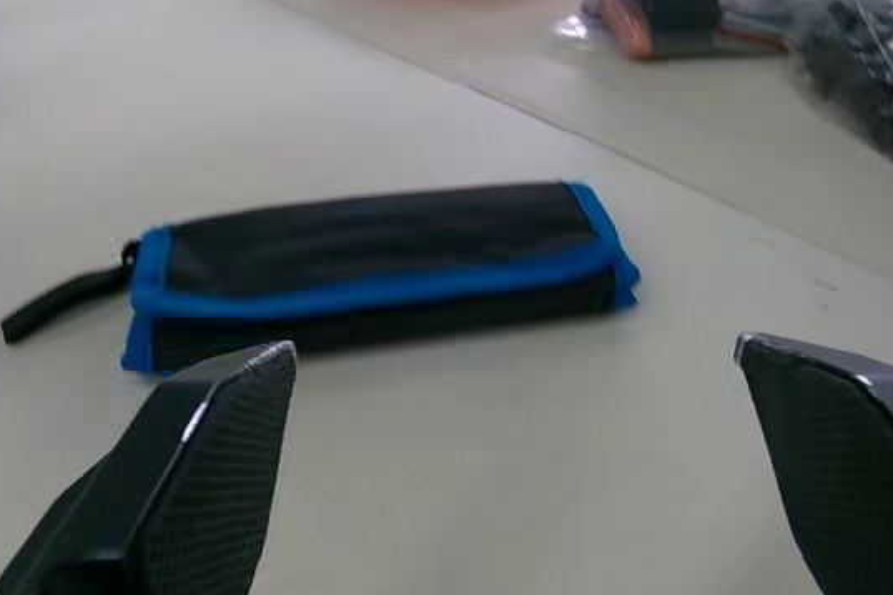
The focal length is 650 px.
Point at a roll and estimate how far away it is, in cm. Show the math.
Position in the image: (373, 270)
Edges: (4, 319), (617, 235)
Size in the image = √((617 − 4)² + (319 − 235)²) = 619 px
True size ≈ 19.9 cm
Distance = focal length × true size / size in the image = 650 × 19.9 / 619 = 20.9 cm
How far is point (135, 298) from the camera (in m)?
0.192
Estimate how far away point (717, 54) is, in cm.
38.6
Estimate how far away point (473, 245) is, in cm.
21.5
